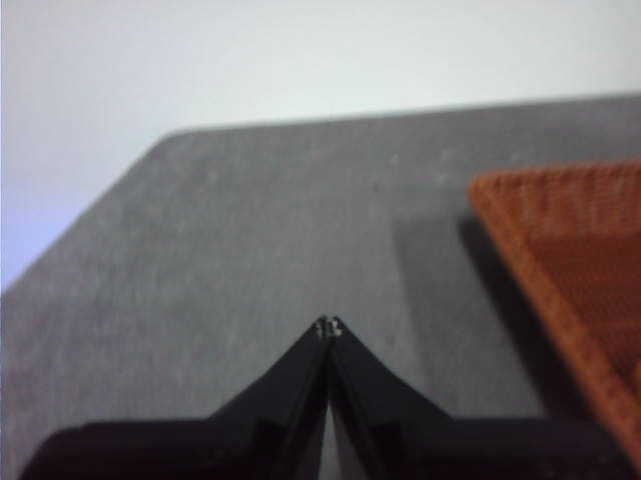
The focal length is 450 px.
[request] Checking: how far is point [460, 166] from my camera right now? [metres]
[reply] 0.549 meters
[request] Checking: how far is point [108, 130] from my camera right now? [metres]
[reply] 0.761 meters
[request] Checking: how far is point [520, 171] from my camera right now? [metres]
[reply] 0.382 meters
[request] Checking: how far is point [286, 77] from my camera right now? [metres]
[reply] 0.728 meters
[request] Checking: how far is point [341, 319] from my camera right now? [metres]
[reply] 0.341 meters
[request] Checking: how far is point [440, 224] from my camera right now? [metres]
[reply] 0.443 meters
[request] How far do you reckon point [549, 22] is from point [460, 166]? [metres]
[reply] 0.332 meters
